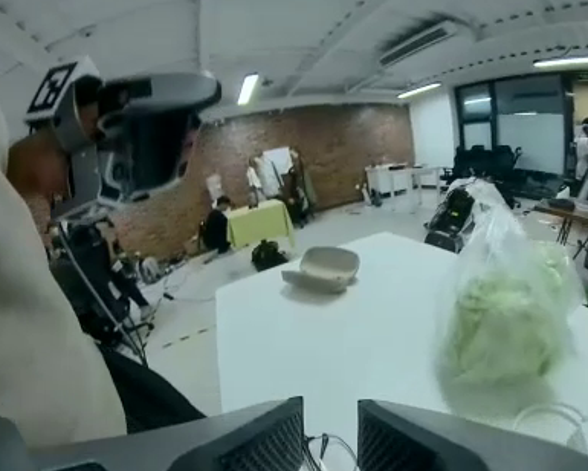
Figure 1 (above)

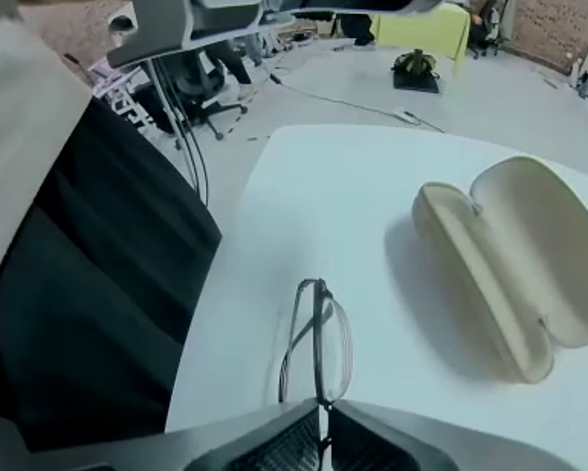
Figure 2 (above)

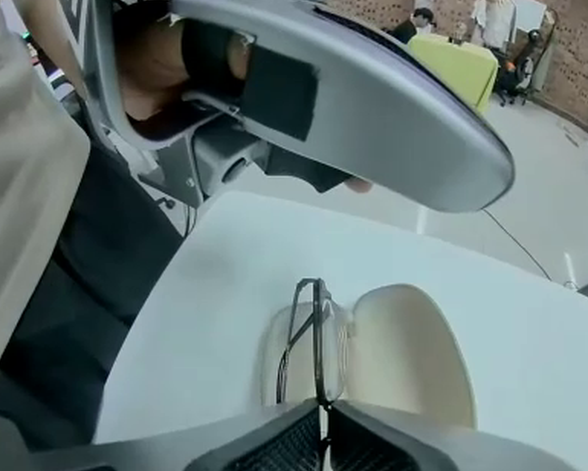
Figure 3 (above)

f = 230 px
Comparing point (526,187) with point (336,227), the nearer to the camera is point (336,227).
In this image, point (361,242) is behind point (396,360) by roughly 10 cm.
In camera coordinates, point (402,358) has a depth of 16 cm.
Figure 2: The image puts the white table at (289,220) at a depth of 23 cm.
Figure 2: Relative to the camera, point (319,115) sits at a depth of 177 cm.
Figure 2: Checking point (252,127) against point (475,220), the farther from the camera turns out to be point (252,127).
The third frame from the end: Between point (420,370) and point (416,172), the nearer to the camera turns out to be point (420,370).
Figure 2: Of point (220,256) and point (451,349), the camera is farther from point (220,256).
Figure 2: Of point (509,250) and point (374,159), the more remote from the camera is point (374,159).
